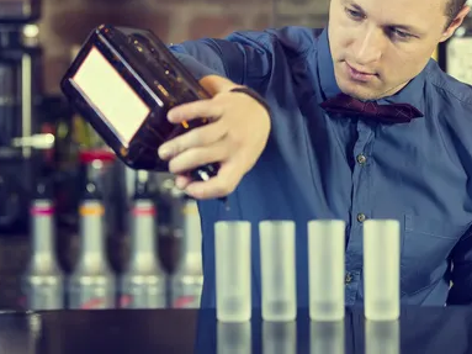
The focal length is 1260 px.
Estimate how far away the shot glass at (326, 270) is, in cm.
138.9
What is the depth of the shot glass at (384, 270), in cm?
139.0
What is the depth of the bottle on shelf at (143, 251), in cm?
276.6
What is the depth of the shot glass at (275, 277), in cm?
138.6
